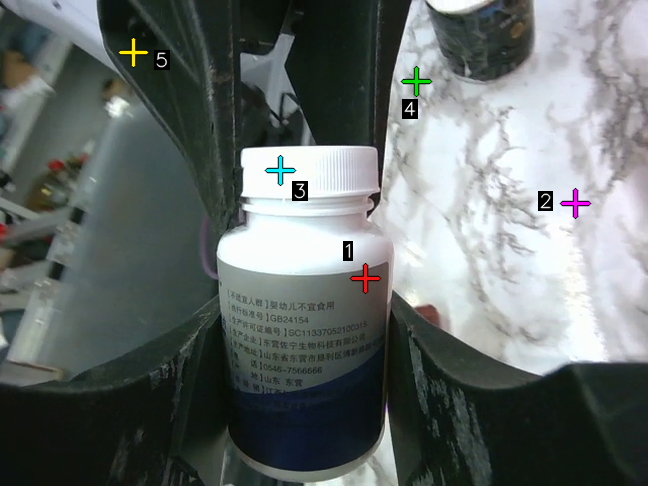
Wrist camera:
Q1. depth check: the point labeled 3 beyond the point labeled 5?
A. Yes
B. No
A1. B

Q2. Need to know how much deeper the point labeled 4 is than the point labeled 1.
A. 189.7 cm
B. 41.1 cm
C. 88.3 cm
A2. B

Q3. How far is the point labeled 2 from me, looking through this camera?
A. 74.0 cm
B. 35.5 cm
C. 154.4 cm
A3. B

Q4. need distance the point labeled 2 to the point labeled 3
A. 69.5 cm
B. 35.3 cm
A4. B

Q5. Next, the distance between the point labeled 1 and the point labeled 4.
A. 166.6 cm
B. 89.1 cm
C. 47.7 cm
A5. C

